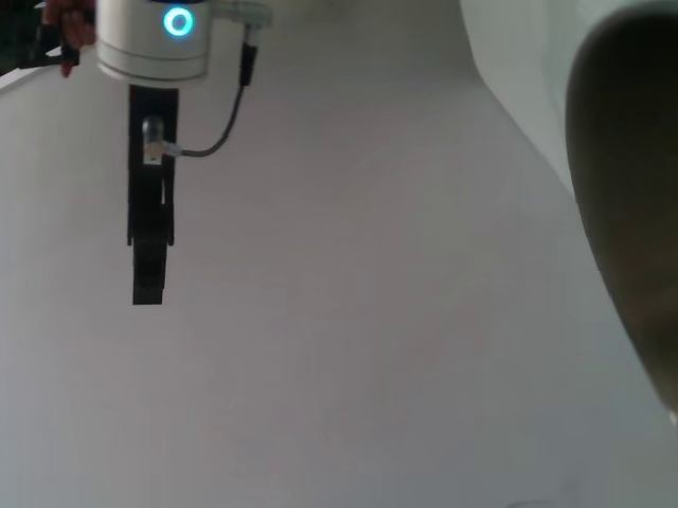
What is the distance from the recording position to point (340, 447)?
494mm

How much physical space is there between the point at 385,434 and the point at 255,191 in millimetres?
249

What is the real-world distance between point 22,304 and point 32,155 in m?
0.159

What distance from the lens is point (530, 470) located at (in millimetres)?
464

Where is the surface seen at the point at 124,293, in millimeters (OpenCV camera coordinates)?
(-184, 33, 574)

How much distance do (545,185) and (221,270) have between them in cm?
28.9

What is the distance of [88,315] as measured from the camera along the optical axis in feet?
1.875

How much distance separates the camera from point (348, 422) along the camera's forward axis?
50.0 centimetres

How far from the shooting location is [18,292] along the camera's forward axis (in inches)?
23.27

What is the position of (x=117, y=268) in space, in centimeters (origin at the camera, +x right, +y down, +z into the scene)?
(-19.4, 1.0, 58.6)

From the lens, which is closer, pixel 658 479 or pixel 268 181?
pixel 658 479

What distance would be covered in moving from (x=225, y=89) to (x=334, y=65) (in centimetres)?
11.1

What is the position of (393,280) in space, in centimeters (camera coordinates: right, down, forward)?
(5.2, 2.0, 54.3)

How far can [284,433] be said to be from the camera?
505 millimetres

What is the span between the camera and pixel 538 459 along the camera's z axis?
46.6cm

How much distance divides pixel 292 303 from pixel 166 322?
0.111m

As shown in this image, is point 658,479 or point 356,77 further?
point 356,77

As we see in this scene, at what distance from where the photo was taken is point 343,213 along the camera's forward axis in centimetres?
57.5

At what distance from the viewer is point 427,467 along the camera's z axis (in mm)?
477

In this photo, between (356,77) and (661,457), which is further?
(356,77)

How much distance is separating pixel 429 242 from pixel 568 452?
194 millimetres
